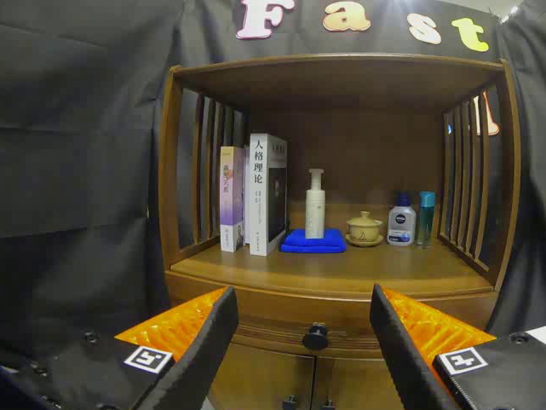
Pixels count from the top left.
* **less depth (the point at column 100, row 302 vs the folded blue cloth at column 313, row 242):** The folded blue cloth at column 313, row 242
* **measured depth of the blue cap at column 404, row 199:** 47.9 centimeters
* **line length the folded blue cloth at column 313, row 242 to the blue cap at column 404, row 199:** 19.7 centimeters
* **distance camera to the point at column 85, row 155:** 72.8 centimeters
